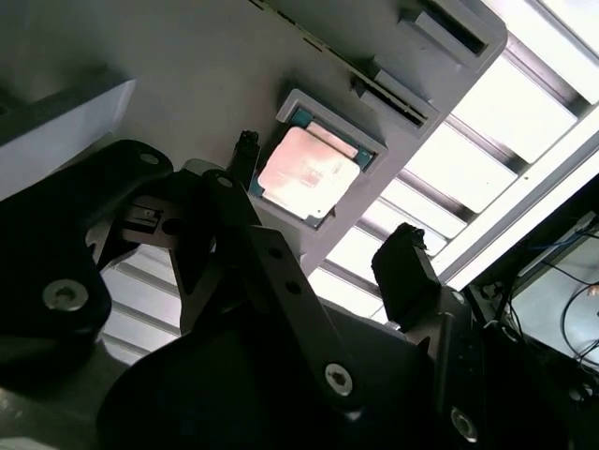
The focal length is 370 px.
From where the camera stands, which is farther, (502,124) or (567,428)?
(502,124)

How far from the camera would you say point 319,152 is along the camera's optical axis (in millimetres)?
186

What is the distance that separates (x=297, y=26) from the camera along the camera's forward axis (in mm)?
158

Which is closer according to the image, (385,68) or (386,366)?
(386,366)

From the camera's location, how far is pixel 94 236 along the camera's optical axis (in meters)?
0.080

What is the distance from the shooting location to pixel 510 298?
1.198 m

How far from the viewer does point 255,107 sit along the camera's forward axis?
18.9 centimetres

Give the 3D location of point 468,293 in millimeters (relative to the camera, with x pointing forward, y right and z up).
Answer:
(1191, 549, -227)

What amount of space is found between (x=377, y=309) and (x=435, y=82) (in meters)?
0.163

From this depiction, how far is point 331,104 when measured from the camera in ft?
0.612

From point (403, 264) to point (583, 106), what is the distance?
0.480 ft

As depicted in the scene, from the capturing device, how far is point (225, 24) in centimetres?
16.9

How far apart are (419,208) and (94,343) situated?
0.201m

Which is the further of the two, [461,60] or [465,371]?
[461,60]

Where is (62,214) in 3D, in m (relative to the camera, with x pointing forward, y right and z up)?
(0.074, -0.048, 0.002)

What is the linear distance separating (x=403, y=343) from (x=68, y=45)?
19.7cm

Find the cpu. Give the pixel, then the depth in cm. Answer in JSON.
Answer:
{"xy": [301, 171], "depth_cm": 19.1}

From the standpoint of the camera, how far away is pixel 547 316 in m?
1.250
